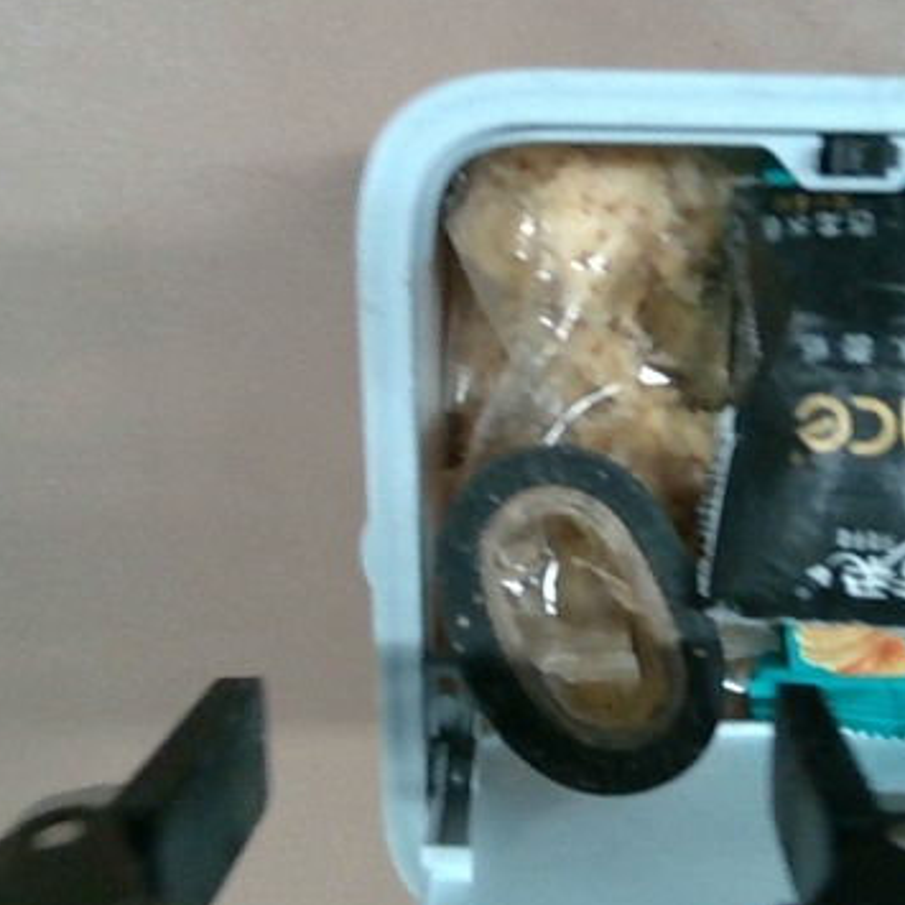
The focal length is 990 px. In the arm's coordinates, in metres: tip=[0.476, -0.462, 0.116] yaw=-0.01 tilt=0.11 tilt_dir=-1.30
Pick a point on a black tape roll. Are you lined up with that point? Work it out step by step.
Black tape roll: pixel (585, 630)
Going straight down, the gripper lands at: (517, 751)
Gap right in the image ≈ 0.012 m
Gap up in the image ≈ 0.019 m
Image right, in the arm's axes = (cos(yaw), sin(yaw)) = (cos(-0.01), sin(-0.01)) = (1.000, -0.010)
Image up, in the arm's axes = (-sin(yaw), cos(yaw)) = (0.010, 1.000)
Move = gap right × image right + gap up × image up = 0.012 × (1.000, -0.010) + 0.019 × (0.010, 1.000) = (0.012, 0.019) m
Goal = tip + move = (0.476, -0.462) + (0.012, 0.019) = (0.488, -0.443) m
Distance to move = √(0.012² + 0.019²) = 0.022 m
Lined up (within 0.02 m)? 0.022 ≥ 0.02, so no
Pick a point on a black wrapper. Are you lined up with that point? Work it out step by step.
Black wrapper: pixel (878, 434)
Going straight down, the gripper lands at: (517, 751)
Gap right in the image ≈ 0.059 m
Gap up in the image ≈ 0.053 m
Image right, in the arm's axes = (cos(yaw), sin(yaw)) = (cos(-0.01), sin(-0.01)) = (1.000, -0.010)
Image up, in the arm's axes = (-sin(yaw), cos(yaw)) = (0.010, 1.000)
Move = gap right × image right + gap up × image up = 0.059 × (1.000, -0.010) + 0.053 × (0.010, 1.000) = (0.060, 0.052) m
Goal = tip + move = (0.476, -0.462) + (0.060, 0.052) = (0.536, -0.410) m
Distance to move = √(0.060² + 0.052²) = 0.079 m
Lined up (within 0.02 m)? 0.079 ≥ 0.02, so no
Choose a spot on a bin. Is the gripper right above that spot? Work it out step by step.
Bin: pixel (396, 271)
Going straight down, the gripper lands at: (517, 751)
Gap right in the image ≈ -0.016 m
Gap up in the image ≈ 0.081 m
Image right, in the arm's axes = (cos(yaw), sin(yaw)) = (cos(-0.01), sin(-0.01)) = (1.000, -0.010)
Image up, in the arm's axes = (-sin(yaw), cos(yaw)) = (0.010, 1.000)
Move = gap right × image right + gap up × image up = -0.016 × (1.000, -0.010) + 0.081 × (0.010, 1.000) = (-0.015, 0.081) m
Goal = tip + move = (0.476, -0.462) + (-0.015, 0.081) = (0.461, -0.381) m
Distance to move = √((-0.015)² + 0.081²) = 0.082 m
Lined up (within 0.02 m)? 0.082 ≥ 0.02, so no
